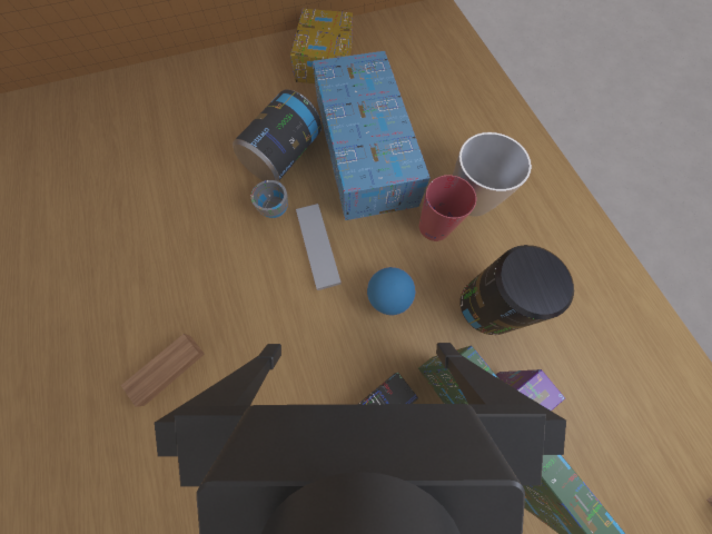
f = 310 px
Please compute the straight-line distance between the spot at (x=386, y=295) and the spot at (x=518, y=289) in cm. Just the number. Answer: 12.9
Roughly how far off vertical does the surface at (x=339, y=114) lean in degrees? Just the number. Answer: 90
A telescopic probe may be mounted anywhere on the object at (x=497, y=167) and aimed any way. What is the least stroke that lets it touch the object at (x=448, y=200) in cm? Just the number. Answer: 0.4
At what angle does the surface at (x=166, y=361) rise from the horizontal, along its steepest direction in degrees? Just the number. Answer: 0
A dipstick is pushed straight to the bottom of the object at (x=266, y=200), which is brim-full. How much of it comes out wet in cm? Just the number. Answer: 3.0
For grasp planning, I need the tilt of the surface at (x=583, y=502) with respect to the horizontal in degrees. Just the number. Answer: 0
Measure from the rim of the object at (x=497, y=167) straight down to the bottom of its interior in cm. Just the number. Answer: 7.6
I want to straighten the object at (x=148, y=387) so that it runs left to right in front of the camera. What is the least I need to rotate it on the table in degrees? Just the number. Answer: 44
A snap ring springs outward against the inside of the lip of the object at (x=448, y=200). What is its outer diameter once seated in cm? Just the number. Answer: 5.6
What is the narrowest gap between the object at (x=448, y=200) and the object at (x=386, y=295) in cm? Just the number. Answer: 6.7
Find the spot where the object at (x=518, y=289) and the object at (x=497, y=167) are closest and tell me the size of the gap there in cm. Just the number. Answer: 8.1
